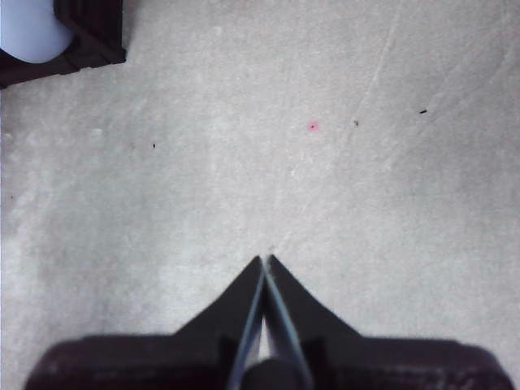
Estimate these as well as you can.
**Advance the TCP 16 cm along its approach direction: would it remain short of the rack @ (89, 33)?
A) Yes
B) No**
A) Yes

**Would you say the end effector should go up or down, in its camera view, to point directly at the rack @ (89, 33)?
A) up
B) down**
A) up

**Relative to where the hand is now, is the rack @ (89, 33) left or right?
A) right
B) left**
B) left

